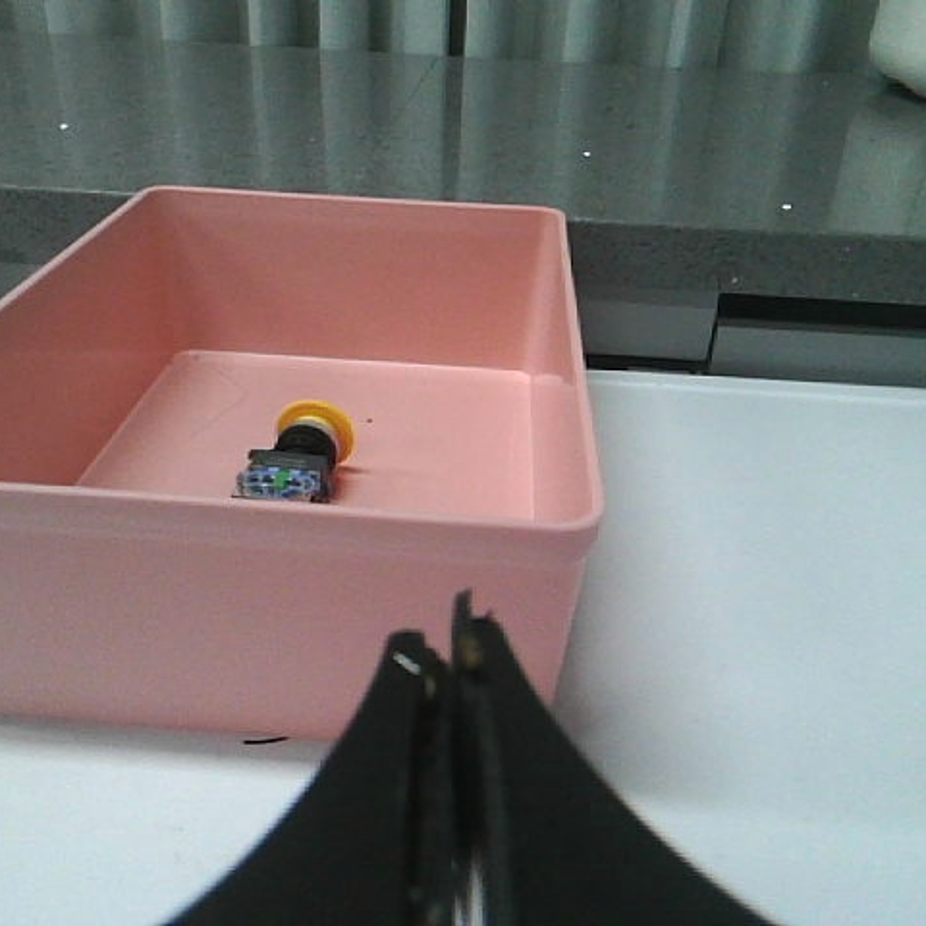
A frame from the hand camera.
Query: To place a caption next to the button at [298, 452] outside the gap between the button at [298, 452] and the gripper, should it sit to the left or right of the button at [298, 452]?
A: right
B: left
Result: B
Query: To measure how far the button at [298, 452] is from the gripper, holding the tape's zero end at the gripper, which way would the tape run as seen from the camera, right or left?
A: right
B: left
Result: B
